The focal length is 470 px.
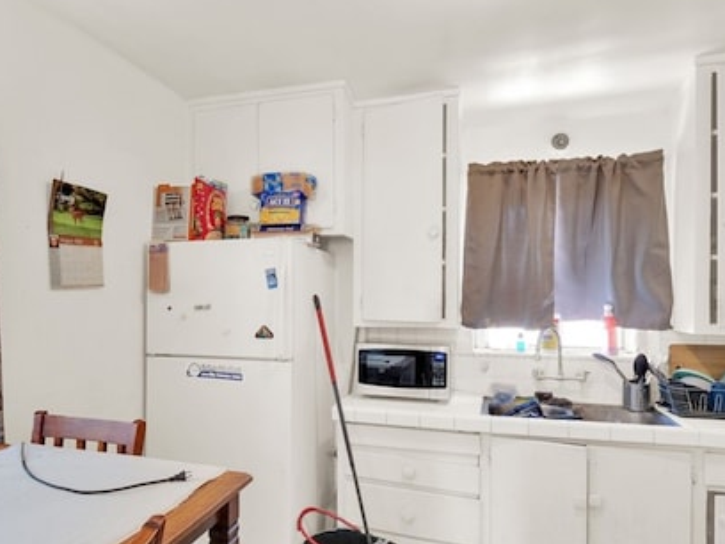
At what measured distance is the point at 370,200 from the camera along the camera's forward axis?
2.52m

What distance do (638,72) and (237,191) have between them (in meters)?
2.01

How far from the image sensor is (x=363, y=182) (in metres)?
2.54

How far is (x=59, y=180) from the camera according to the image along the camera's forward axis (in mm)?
1771

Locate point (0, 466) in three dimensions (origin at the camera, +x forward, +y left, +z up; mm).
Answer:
(1159, 962, -517)

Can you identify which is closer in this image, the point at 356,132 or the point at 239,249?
the point at 239,249

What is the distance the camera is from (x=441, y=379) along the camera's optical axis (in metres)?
2.26

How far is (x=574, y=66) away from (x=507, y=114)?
19.2 inches

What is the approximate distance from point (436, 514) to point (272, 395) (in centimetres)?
90

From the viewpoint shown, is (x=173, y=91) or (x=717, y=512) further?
(x=173, y=91)

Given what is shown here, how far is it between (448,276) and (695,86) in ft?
4.36

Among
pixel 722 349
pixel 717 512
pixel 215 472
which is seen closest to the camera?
pixel 215 472

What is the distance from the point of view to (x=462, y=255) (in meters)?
2.71

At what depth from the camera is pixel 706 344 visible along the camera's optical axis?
2.37 metres

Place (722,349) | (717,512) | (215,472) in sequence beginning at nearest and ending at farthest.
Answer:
(215,472), (717,512), (722,349)

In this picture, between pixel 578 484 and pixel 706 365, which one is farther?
pixel 706 365

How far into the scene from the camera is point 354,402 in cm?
227

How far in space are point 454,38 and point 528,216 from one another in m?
1.04

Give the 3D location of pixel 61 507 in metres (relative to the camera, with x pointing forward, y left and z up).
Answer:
(0.95, 0.66, -0.51)

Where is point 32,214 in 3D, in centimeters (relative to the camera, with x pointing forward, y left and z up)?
(167, 122, 21)

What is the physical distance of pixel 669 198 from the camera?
8.44 feet

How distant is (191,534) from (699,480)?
1900 millimetres

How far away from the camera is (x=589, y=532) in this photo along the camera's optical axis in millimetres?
1912
